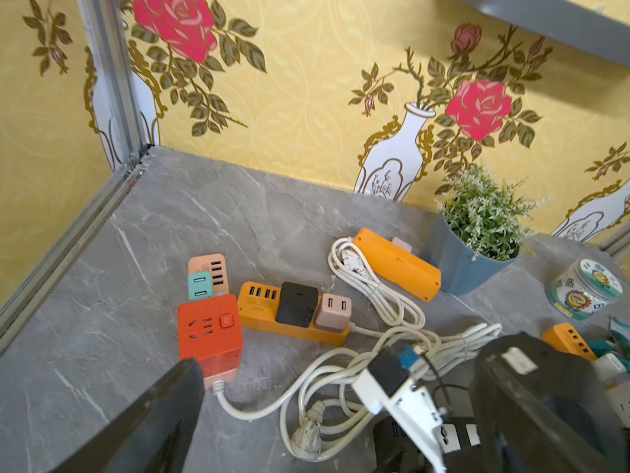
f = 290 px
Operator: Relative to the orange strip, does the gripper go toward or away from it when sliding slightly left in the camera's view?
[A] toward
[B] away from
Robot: A
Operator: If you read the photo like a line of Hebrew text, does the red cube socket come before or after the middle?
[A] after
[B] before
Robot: A
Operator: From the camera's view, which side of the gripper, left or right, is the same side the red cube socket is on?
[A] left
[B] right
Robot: A
